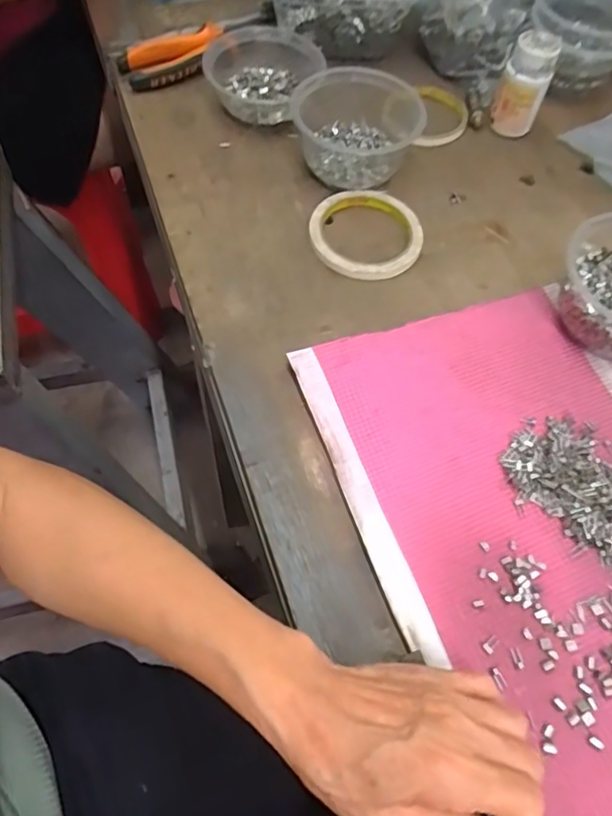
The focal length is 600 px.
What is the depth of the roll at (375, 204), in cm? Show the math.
Endpoints: (309, 235), (424, 235)
Physical span ~ 10.1 cm
Span in pixels = 424 - 309 = 115 px
Depth = focal length * physical span / span in pixels = 600 * 10.1 / 115 = 52.7 cm
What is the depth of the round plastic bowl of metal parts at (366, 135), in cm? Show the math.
Endpoints: (291, 117), (426, 117)
Physical span ~ 12.5 cm
Span in pixels = 426 - 291 = 135 px
Depth = focal length * physical span / span in pixels = 600 * 12.5 / 135 = 55.6 cm
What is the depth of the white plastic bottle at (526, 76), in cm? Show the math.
Endpoints: (546, 31), (503, 136)
Physical span ~ 11.0 cm
Span in pixels = sqrt((546 - 503)**2 + (136 - 31)**2) = 113 px
Depth = focal length * physical span / span in pixels = 600 * 11.0 / 113 = 58.4 cm
